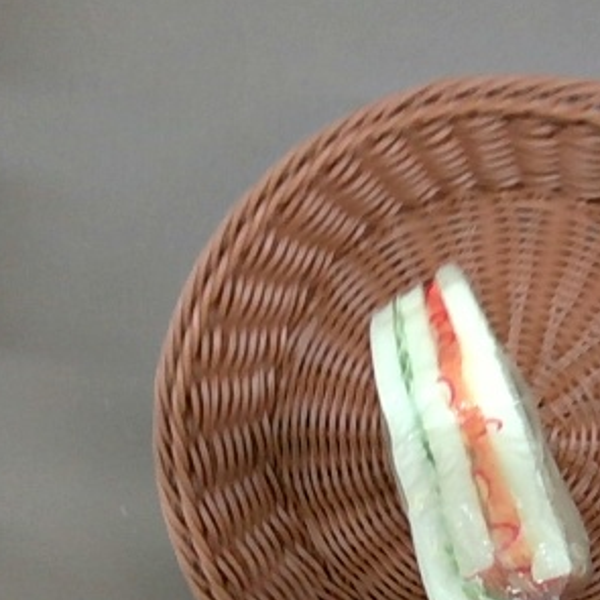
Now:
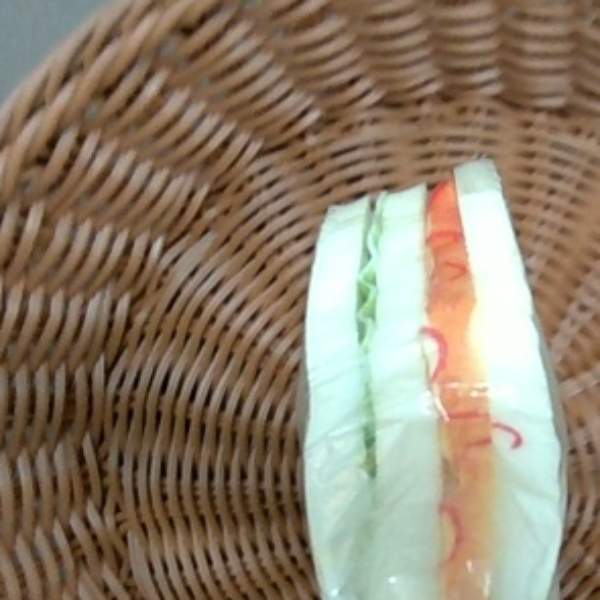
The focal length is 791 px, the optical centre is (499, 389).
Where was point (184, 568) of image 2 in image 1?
[346, 534]
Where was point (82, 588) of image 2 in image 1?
[287, 560]
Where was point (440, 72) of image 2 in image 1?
[434, 182]
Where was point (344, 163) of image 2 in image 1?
[387, 254]
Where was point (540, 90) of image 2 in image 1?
[500, 177]
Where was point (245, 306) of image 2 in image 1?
[347, 359]
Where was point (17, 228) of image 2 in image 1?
[209, 346]
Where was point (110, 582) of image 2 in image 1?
[302, 553]
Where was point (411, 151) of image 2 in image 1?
[428, 236]
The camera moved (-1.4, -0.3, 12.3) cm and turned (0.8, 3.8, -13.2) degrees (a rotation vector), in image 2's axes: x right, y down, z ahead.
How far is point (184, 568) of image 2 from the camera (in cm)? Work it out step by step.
Same point in image 1: (346, 534)
Lens distortion: small
With the camera's turn undone = (346, 534) rotated by (-0.8, -3.8, 13.2) degrees = (260, 502)
Parallax in x = 260 - 184 = 76 px
Pixels from centre = 260 - 499 = -239 px
Depth = (focal length · move right - pixels from centre · move ahead) / parallax = (791 · (-1.4) - (-239) · 12.3) / 76 = (-1107.4 - (-2939.7)) / 76 = 1832.3 / 76 = 24.1 cm
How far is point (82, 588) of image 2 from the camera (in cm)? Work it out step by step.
Same point in image 1: (287, 560)
Lens distortion: small
With the camera's turn undone = (287, 560) rotated by (-0.8, -3.8, 13.2) degrees = (194, 515)
Parallax in x = 194 - 82 = 112 px
Pixels from centre = 194 - 499 = -305 px
Depth = (focal length · move right - pixels from centre · move ahead) / parallax = (791 · (-1.4) - (-305) · 12.3) / 112 = (-1107.4 - (-3751.5)) / 112 = 2644.1 / 112 = 23.6 cm
